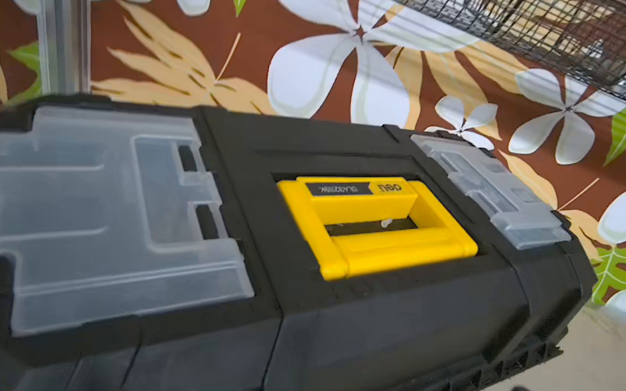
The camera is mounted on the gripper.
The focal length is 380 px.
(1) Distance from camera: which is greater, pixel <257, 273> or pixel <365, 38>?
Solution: It would be pixel <365, 38>.
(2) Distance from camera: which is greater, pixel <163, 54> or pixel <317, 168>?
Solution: It would be pixel <163, 54>.
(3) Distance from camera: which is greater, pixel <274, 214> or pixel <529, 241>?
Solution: It would be pixel <529, 241>.
